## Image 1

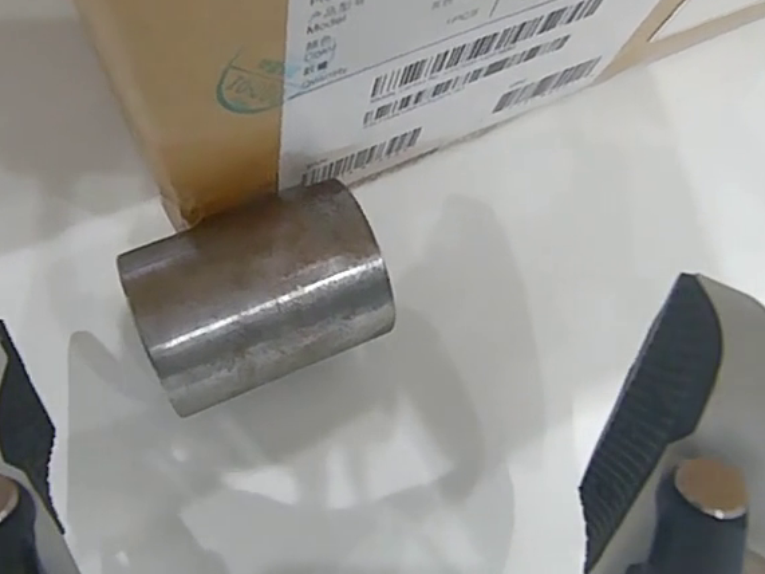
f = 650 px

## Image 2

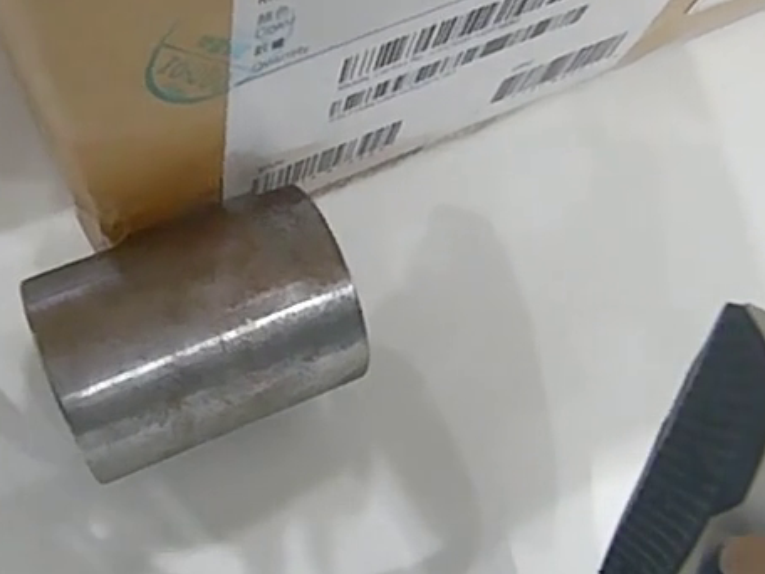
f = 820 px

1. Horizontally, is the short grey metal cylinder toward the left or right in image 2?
left
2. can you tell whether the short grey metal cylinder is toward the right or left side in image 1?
left
